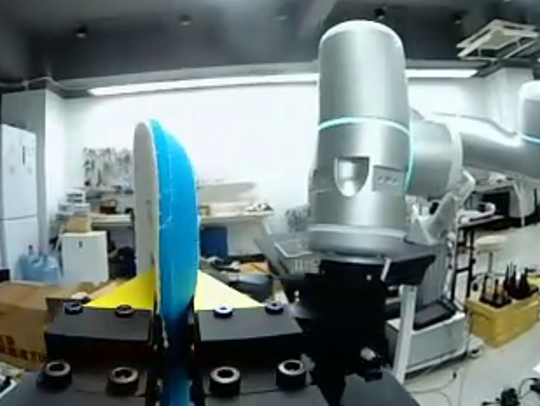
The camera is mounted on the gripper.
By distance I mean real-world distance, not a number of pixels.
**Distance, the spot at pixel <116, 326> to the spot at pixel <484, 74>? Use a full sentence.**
The spot at pixel <116, 326> and the spot at pixel <484, 74> are 708.6 centimeters apart.

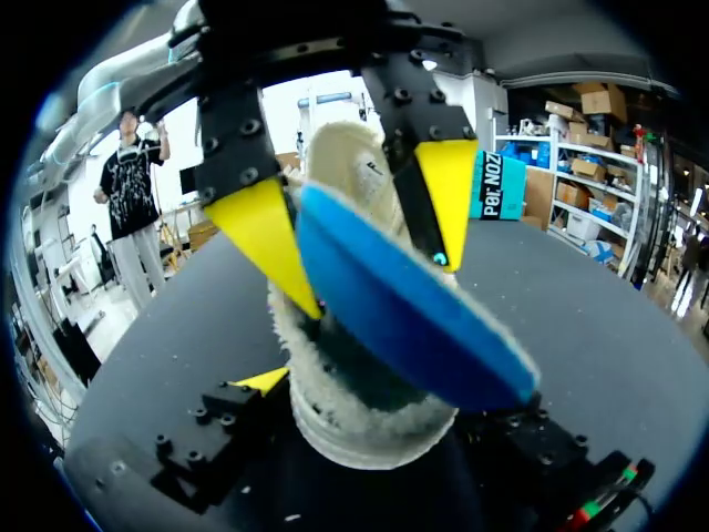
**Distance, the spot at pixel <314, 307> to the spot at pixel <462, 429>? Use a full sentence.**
The spot at pixel <314, 307> and the spot at pixel <462, 429> are 7.7 centimeters apart.

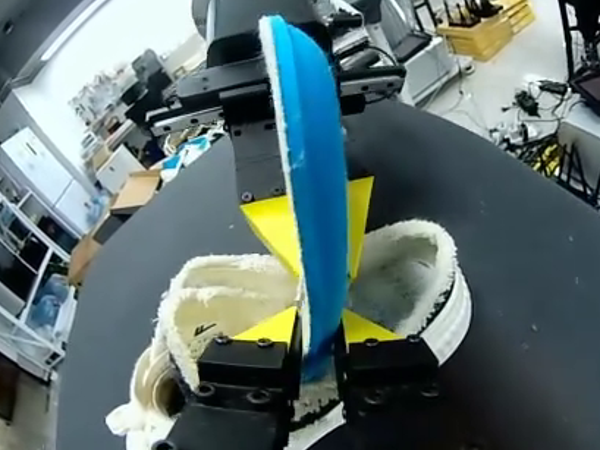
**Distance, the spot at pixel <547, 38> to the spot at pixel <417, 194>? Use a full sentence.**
The spot at pixel <547, 38> and the spot at pixel <417, 194> are 234.8 centimeters apart.

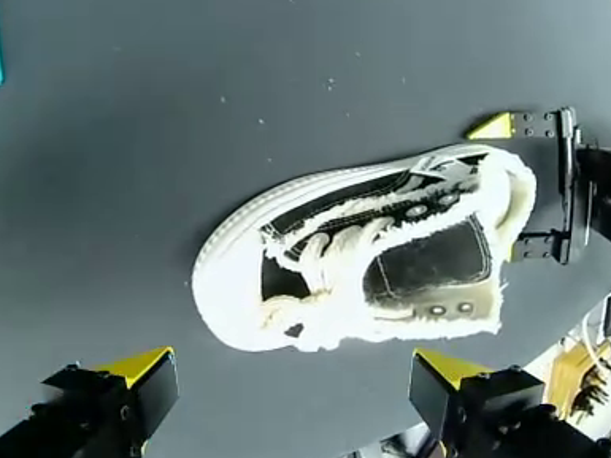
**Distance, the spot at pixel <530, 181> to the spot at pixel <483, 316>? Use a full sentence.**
The spot at pixel <530, 181> and the spot at pixel <483, 316> are 12.9 centimeters apart.

